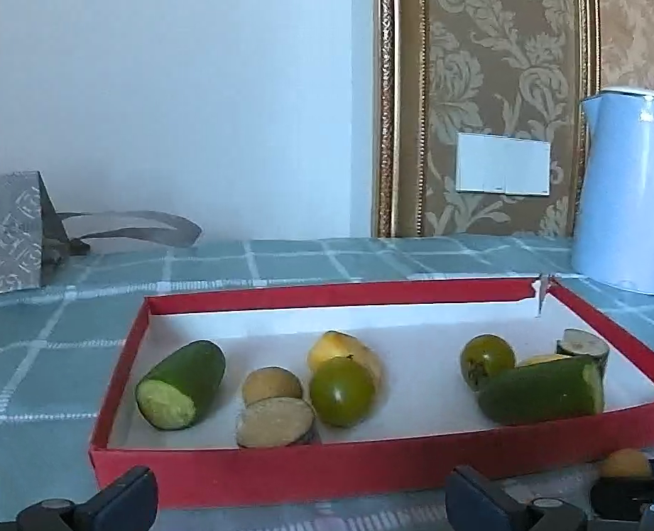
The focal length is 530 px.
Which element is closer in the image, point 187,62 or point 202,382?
point 202,382

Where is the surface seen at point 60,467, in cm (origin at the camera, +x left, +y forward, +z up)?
(13.3, 22.6, -9.7)

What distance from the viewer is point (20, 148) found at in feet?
2.31

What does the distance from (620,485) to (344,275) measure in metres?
0.37

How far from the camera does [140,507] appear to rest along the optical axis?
0.11 meters

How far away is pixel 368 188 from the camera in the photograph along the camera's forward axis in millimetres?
779

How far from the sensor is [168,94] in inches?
29.36

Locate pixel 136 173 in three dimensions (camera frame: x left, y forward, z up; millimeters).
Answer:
(284, 762, 145)

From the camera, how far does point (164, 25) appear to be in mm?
717

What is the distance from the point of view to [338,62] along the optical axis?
2.608ft

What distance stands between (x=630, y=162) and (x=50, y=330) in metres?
0.61

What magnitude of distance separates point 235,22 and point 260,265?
0.42m

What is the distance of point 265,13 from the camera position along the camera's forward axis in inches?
29.46

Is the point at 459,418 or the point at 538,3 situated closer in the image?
the point at 459,418

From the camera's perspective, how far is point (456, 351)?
1.174 feet

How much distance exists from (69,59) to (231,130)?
0.28 metres
